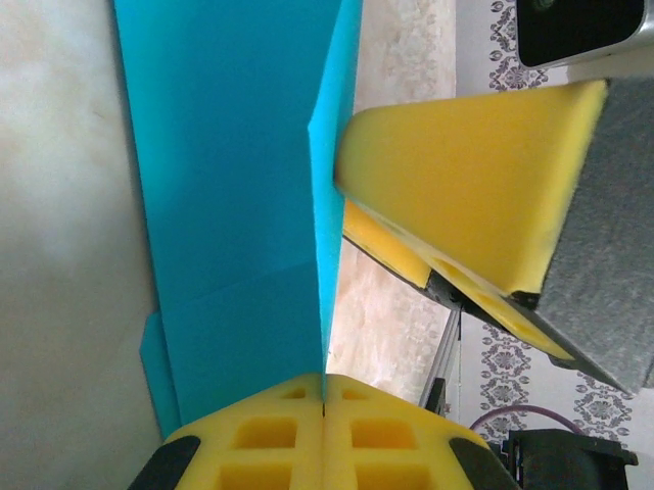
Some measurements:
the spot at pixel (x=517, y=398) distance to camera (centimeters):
62.8
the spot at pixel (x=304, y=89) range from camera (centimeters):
6.2
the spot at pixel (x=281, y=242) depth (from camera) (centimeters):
7.0
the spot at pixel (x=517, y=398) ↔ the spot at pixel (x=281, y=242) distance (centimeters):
68.4
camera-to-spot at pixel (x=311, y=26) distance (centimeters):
6.1
